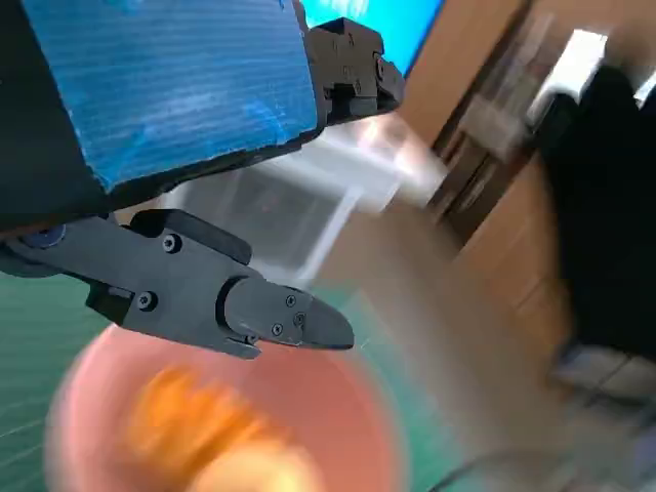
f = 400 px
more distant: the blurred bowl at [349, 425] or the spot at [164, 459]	the blurred bowl at [349, 425]
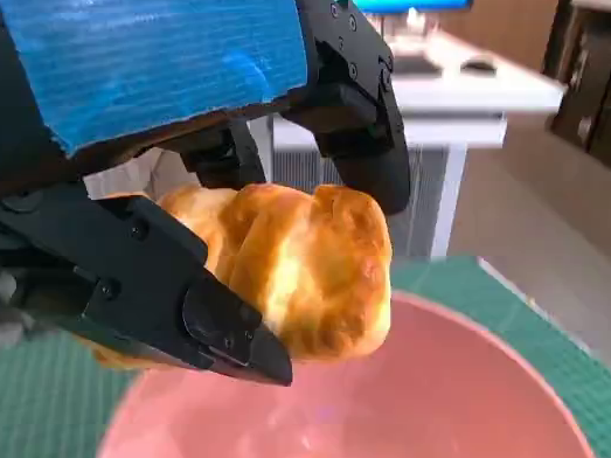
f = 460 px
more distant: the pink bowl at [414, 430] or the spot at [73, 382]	the spot at [73, 382]
